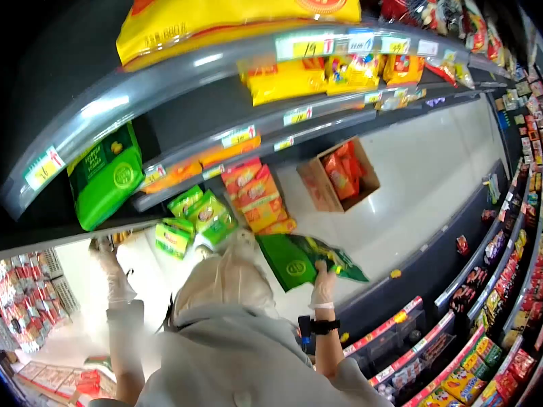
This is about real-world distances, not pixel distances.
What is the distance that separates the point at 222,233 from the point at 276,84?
3.060 ft

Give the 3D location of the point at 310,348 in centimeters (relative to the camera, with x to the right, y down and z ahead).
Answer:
(9.7, 35.9, 41.9)

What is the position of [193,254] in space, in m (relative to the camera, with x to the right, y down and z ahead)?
(-0.470, 0.305, 1.179)

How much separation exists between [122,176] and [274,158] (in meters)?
0.950

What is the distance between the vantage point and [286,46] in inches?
7.87

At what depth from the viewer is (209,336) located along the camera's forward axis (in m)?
0.300

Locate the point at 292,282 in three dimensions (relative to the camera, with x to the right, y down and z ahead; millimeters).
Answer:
(52, 199, 499)

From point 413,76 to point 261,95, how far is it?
1.876 ft

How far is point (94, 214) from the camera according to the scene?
1.157 feet

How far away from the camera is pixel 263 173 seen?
46.08 inches

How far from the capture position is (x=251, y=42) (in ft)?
0.581

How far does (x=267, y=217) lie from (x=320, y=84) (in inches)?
33.15

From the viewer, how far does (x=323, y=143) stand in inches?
47.82

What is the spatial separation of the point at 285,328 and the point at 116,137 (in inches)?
21.23

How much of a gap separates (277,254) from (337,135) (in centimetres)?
99.2

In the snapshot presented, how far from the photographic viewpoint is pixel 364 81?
484 mm

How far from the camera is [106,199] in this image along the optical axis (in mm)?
350

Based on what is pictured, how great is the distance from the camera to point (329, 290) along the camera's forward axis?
46.0 cm
